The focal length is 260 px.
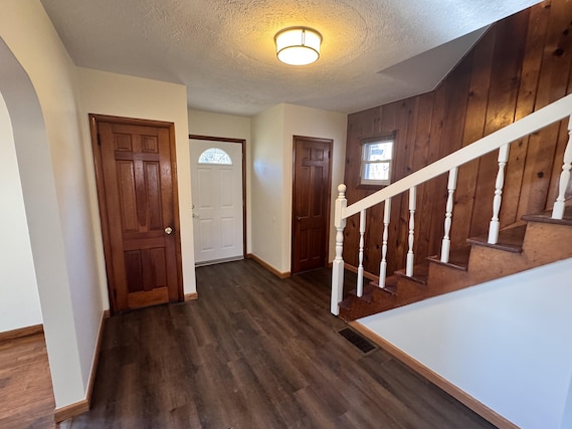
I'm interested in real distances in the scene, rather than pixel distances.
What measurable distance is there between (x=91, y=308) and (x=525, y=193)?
3.69m

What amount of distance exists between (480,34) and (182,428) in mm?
3673

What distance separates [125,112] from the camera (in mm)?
2514

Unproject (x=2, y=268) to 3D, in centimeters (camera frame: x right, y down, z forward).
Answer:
(-240, 46, 223)

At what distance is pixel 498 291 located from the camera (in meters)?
1.53

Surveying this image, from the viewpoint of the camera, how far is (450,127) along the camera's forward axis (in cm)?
267

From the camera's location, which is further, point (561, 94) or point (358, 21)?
point (561, 94)

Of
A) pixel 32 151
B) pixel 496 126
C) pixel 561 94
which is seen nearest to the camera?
pixel 32 151

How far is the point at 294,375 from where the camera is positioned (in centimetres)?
192

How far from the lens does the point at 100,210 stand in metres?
2.53

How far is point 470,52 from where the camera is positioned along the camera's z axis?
243 cm

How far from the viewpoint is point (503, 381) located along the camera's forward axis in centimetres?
151

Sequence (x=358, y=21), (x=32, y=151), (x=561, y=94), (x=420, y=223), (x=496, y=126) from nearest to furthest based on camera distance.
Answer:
(x=32, y=151) → (x=358, y=21) → (x=561, y=94) → (x=496, y=126) → (x=420, y=223)

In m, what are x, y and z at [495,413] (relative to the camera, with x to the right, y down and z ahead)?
(1.28, 1.22, 1.54)

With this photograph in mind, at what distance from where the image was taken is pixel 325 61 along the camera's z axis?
2164 millimetres

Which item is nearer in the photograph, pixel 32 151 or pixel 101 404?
pixel 32 151

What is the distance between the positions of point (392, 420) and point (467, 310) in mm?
836

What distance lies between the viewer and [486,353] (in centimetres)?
159

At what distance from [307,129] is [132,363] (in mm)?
3177

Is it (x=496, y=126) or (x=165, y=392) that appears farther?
(x=496, y=126)

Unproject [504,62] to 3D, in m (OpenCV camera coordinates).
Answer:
(1.87, -1.30, 2.22)

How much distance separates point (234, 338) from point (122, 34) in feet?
8.19

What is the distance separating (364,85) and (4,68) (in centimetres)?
264
